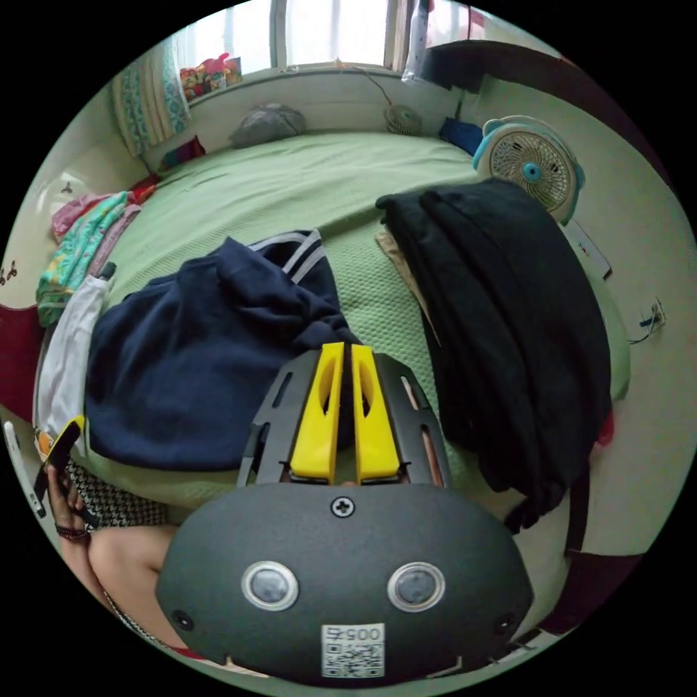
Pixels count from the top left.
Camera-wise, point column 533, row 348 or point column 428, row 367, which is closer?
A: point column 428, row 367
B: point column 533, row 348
B: point column 533, row 348
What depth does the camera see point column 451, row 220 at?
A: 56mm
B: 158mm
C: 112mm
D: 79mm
B: 158mm
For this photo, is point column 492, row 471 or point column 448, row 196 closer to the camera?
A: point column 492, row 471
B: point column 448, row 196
A: point column 492, row 471
